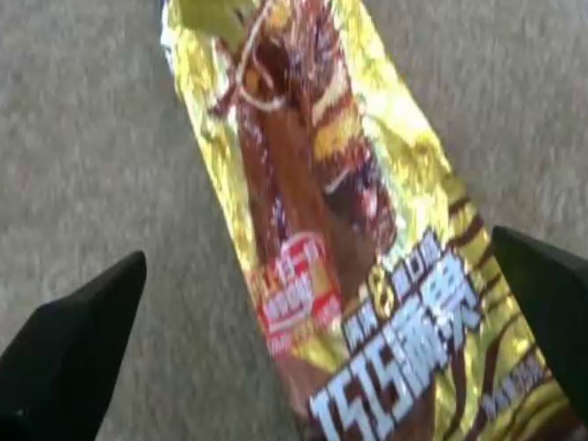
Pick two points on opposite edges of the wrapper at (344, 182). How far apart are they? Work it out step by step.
Actual size ≈ 6.7 cm
Edge pixels: (229, 227), (441, 146)
Size in the image = √((441 − 229)² + (227 − 146)²) = 227 px
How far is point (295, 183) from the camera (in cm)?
13.2
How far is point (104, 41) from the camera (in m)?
0.17
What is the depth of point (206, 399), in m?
0.12
